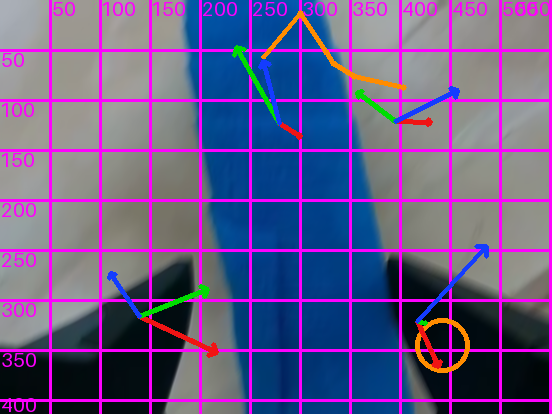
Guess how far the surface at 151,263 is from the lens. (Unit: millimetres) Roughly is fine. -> 116
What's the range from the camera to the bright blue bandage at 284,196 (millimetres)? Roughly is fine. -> 99
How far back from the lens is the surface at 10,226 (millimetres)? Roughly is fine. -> 110
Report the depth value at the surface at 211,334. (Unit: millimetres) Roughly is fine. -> 121
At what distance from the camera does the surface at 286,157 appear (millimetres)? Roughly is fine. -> 99
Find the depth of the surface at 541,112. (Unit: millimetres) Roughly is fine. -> 116
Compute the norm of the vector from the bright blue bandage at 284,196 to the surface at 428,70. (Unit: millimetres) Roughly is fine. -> 58
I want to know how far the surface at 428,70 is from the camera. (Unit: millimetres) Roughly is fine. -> 112
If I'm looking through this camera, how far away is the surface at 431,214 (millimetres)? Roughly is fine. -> 119
